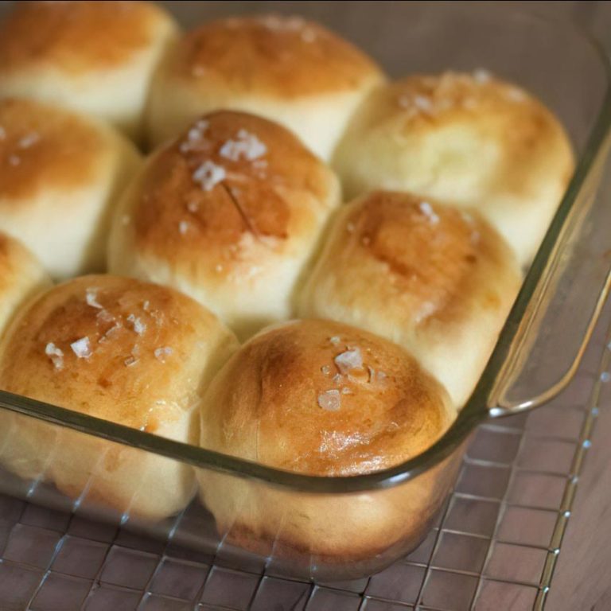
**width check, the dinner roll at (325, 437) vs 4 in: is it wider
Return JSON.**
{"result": false}

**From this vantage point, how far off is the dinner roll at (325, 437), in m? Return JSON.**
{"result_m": 0.376}

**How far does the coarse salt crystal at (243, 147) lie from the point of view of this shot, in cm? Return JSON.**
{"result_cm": 45.5}

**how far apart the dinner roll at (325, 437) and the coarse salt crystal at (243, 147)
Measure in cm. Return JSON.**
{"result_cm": 11.5}

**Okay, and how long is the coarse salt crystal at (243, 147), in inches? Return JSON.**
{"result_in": 0.5}

